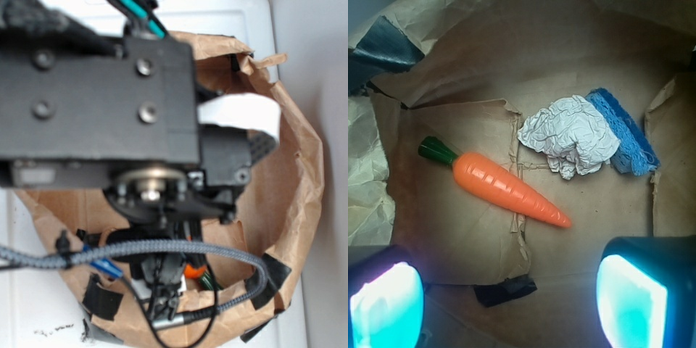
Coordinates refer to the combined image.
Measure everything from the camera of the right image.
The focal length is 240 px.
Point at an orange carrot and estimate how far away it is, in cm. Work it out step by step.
Location: (508, 189)
Opposite edges: (424, 141), (560, 226)
Size in the image = √((560 − 424)² + (226 − 141)²) = 160 px
Actual size ≈ 12.2 cm
Distance from the camera = focal length × actual size ÷ size in the image = 240 × 12.2 ÷ 160 = 18.3 cm
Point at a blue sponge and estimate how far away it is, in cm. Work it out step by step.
Location: (627, 132)
Opposite edges: (596, 89), (642, 174)
Size in the image = √((642 − 596)² + (174 − 89)²) = 97 px
Actual size ≈ 6.8 cm
Distance from the camera = focal length × actual size ÷ size in the image = 240 × 6.8 ÷ 97 = 16.8 cm
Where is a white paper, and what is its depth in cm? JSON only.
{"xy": [568, 136], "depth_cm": 15.0}
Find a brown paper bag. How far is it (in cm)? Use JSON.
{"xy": [460, 239], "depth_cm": 19.9}
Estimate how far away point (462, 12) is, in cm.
10.2
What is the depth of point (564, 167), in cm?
17.8
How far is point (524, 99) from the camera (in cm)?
19.5
